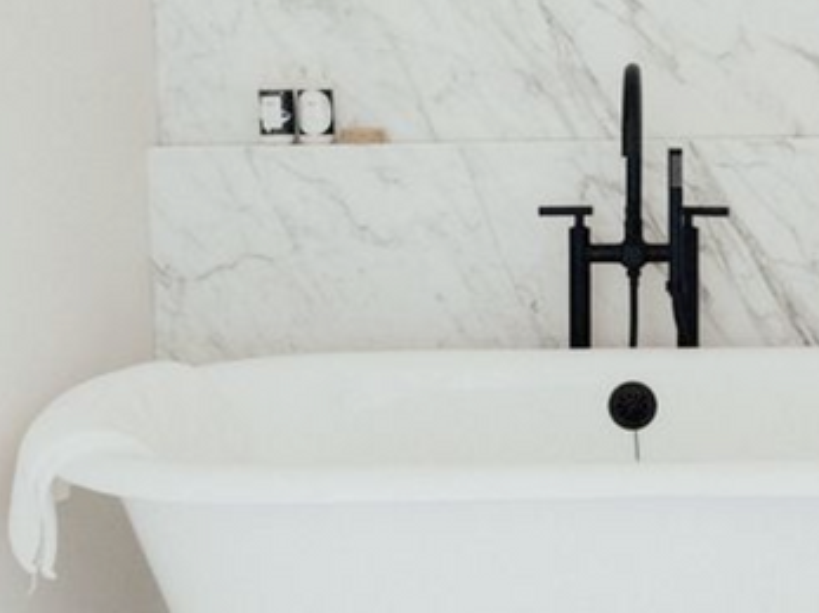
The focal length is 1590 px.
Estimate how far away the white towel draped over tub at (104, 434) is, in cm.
189.6
